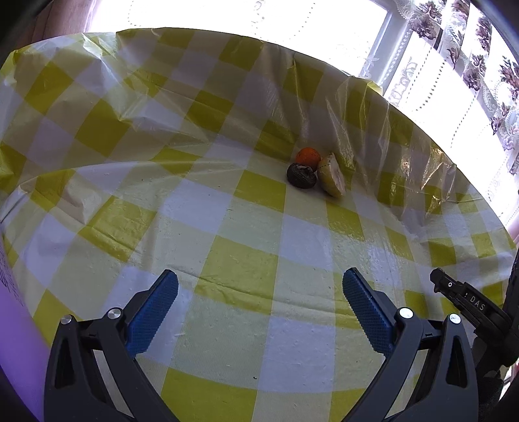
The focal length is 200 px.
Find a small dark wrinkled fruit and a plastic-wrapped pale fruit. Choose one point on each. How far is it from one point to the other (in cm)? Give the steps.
Small dark wrinkled fruit: pixel (300, 175), depth ≈ 25.2 cm
Plastic-wrapped pale fruit: pixel (330, 176), depth ≈ 24.7 cm
Gap in the image plane ≈ 4.0 cm
Depth gap = 25.2 - 24.7 = 0.5 cm
Distance = √(gap in the image plane² + depth gap²) = √(4.0² + 0.5²) = 4.0 cm
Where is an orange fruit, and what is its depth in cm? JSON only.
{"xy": [308, 157], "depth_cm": 27.3}
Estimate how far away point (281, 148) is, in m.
0.297
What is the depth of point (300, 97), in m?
0.259
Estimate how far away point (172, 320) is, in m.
0.109
